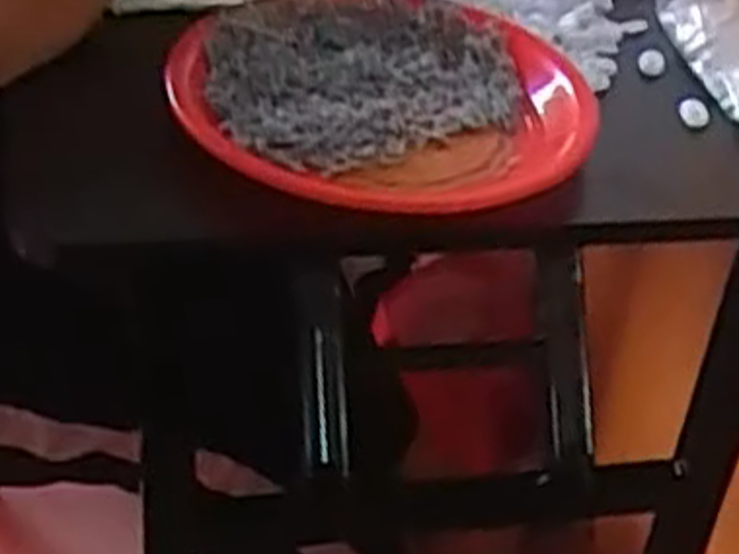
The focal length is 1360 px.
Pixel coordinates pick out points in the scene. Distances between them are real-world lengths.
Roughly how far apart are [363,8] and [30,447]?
40.7 cm

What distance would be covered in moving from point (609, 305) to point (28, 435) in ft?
2.066

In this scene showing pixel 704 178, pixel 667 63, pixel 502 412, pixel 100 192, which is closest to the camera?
pixel 100 192

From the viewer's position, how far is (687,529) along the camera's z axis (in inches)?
36.58

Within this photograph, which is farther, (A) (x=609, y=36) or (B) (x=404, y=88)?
(A) (x=609, y=36)

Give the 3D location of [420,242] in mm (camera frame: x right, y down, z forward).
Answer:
(27, -18, 714)

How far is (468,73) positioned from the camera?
2.762 feet

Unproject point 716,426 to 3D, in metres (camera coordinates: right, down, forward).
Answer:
(0.232, 0.100, 0.901)

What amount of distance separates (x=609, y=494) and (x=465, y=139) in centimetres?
28.8

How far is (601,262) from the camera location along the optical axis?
4.351ft

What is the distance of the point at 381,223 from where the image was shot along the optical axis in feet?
2.262

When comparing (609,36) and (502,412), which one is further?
(502,412)

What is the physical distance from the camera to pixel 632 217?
73.1 cm

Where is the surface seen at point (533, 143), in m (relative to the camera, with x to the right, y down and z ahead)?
(0.093, -0.076, 0.774)

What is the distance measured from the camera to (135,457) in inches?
40.79

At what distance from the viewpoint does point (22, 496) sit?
1472 millimetres

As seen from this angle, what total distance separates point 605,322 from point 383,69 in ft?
2.145

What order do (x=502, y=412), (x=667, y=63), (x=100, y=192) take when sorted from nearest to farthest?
(x=100, y=192) → (x=667, y=63) → (x=502, y=412)

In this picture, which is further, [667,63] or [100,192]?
[667,63]

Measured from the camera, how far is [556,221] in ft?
2.382

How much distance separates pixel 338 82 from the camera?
80.6 centimetres

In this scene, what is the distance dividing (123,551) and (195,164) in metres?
0.898

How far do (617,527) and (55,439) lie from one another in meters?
0.411
